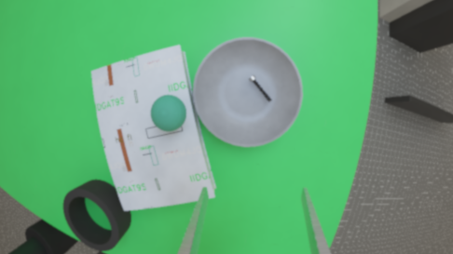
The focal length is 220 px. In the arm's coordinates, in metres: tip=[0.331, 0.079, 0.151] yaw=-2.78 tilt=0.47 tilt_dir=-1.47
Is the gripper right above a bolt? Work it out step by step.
Bolt: at (260, 87)
Spot straight below the gripper: (239, 151)
Gap right in the picture ≈ 0.025 m
Gap up in the picture ≈ 0.083 m
Picture right, in the arm's axes = (cos(yaw), sin(yaw)) = (cos(-2.78), sin(-2.78)) = (-0.935, -0.354)
Picture up, in the arm's axes = (-sin(yaw), cos(yaw)) = (0.354, -0.935)
Move = gap right × picture right + gap up × picture up = 0.025 × (-0.935, -0.354) + 0.083 × (0.354, -0.935) = (0.006, -0.086) m
Target = tip + move = (0.331, 0.079) + (0.006, -0.086) = (0.337, -0.007) m
Distance to move = √(0.006² + (-0.086)²) = 0.086 m
Lined up (within 0.02 m)? 0.086 ≥ 0.02, so no
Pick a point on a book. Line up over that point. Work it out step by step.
Book: at (141, 146)
Spot straight below the gripper: (239, 151)
Gap right in the picture ≈ -0.122 m
Gap up in the picture ≈ 0.008 m
Picture right, in the arm's axes = (cos(yaw), sin(yaw)) = (cos(-2.78), sin(-2.78)) = (-0.935, -0.354)
Picture up, in the arm's axes = (-sin(yaw), cos(yaw)) = (0.354, -0.935)
Move = gap right × picture right + gap up × picture up = -0.122 × (-0.935, -0.354) + 0.008 × (0.354, -0.935) = (0.117, 0.036) m
Target = tip + move = (0.331, 0.079) + (0.117, 0.036) = (0.448, 0.115) m
Distance to move = √(0.117² + 0.036²) = 0.122 m
Lined up already (within 0.02 m)? 0.122 ≥ 0.02, so no
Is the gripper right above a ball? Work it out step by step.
Ball: at (168, 113)
Spot straight below the gripper: (239, 151)
Gap right in the picture ≈ -0.076 m
Gap up in the picture ≈ 0.050 m
Picture right, in the arm's axes = (cos(yaw), sin(yaw)) = (cos(-2.78), sin(-2.78)) = (-0.935, -0.354)
Picture up, in the arm's axes = (-sin(yaw), cos(yaw)) = (0.354, -0.935)
Move = gap right × picture right + gap up × picture up = -0.076 × (-0.935, -0.354) + 0.050 × (0.354, -0.935) = (0.089, -0.020) m
Target = tip + move = (0.331, 0.079) + (0.089, -0.020) = (0.420, 0.059) m
Distance to move = √(0.089² + (-0.020)²) = 0.091 m
Lined up (within 0.02 m)? 0.091 ≥ 0.02, so no
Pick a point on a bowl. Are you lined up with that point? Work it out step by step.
Bowl: at (241, 98)
Spot straight below the gripper: (239, 151)
Gap right in the picture ≈ 0.002 m
Gap up in the picture ≈ 0.070 m
Picture right, in the arm's axes = (cos(yaw), sin(yaw)) = (cos(-2.78), sin(-2.78)) = (-0.935, -0.354)
Picture up, in the arm's axes = (-sin(yaw), cos(yaw)) = (0.354, -0.935)
Move = gap right × picture right + gap up × picture up = 0.002 × (-0.935, -0.354) + 0.070 × (0.354, -0.935) = (0.023, -0.066) m
Target = tip + move = (0.331, 0.079) + (0.023, -0.066) = (0.354, 0.013) m
Distance to move = √(0.023² + (-0.066)²) = 0.070 m
Lined up (within 0.02 m)? 0.070 ≥ 0.02, so no
